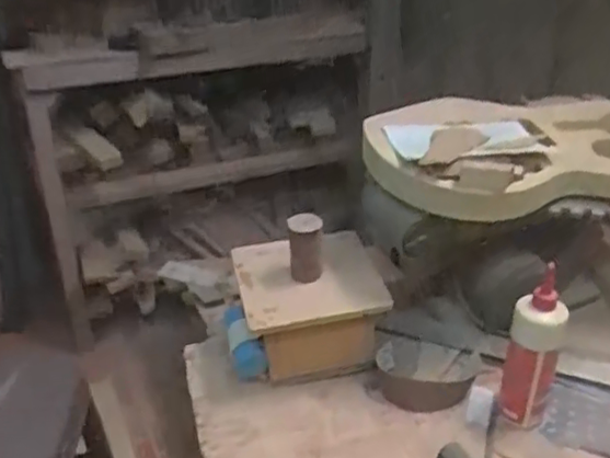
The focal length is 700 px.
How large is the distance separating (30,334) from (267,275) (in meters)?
1.250

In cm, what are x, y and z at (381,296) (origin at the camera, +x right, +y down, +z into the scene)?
(10.5, 9.2, 95.1)

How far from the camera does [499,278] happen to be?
3.544ft

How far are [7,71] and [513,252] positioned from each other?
118.6cm

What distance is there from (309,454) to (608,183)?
21.02 inches

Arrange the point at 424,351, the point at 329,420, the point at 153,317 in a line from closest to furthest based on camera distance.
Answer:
the point at 329,420 → the point at 424,351 → the point at 153,317

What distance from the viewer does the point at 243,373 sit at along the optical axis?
102.2 centimetres

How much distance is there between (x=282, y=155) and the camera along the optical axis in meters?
2.153

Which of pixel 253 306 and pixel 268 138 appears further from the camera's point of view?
pixel 268 138

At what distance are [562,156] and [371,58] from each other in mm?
1020

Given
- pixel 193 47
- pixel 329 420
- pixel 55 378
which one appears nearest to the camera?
pixel 329 420

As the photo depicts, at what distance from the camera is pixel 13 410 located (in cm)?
153.4

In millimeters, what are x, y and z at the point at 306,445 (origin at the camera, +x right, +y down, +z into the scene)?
(2, 284, 919)

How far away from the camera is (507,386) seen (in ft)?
3.142

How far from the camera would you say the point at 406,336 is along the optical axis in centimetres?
110.4

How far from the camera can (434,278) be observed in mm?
1139

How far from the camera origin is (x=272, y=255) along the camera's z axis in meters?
1.039

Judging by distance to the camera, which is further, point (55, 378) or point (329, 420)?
point (55, 378)

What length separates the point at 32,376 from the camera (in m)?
1.550

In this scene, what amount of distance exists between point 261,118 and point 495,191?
48.21 inches

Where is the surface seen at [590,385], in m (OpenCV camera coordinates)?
(0.418, 0.228, 1.009)

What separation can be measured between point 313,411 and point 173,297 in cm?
119.2

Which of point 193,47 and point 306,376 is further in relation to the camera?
point 193,47
